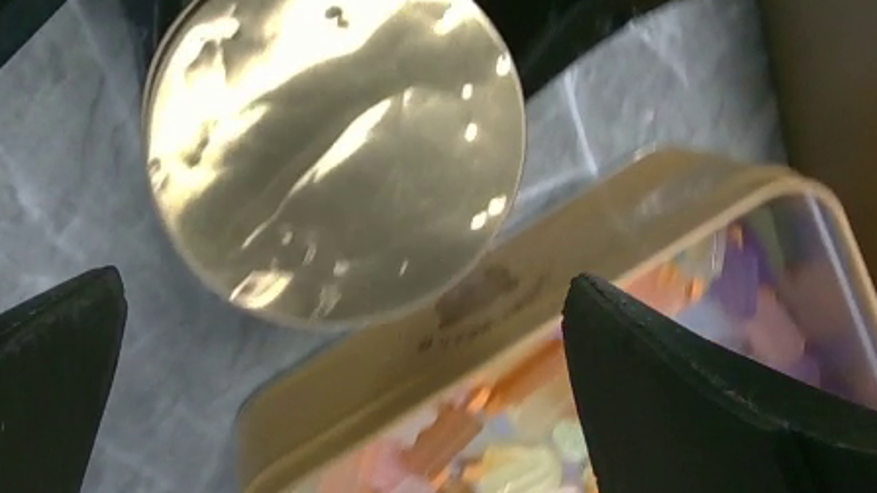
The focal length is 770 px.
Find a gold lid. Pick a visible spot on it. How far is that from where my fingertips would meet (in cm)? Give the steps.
Where the fingertips would meet: at (336, 290), depth ≈ 14.9 cm
Gold lid: at (334, 99), depth ≈ 16.0 cm
Ahead = object depth − fingertip depth = 16.0 − 14.9 = 1.1 cm
Right of the fingertips ≈ -0.1 cm
Down from the fingertips ≈ -3.8 cm
Straight-line distance = √(ahead² + right² + down²) = √(1.1² + (-0.1)² + (-3.8)²) = 4.0 cm
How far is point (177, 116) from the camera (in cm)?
15.5
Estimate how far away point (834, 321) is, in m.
0.234
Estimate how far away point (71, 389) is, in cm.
12.6
